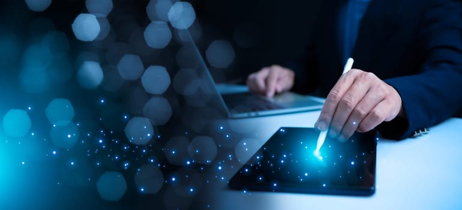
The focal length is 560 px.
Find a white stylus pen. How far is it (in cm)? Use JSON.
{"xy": [325, 132], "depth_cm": 84.6}
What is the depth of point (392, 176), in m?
0.793
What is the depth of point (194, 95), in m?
1.059
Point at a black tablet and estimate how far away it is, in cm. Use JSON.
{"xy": [310, 167], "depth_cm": 79.8}
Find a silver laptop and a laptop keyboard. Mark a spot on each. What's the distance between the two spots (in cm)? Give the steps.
Silver laptop: at (246, 98), depth ~ 124.6 cm
Laptop keyboard: at (248, 103), depth ~ 118.1 cm
Difference in the image plane ~ 1.3 cm
Depth difference = 124.6 - 118.1 = 6.5 cm
Distance = sqrt(difference in the image plane**2 + depth difference**2) = sqrt(1.3**2 + 6.5**2) = 6.6 cm
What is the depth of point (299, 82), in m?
1.471
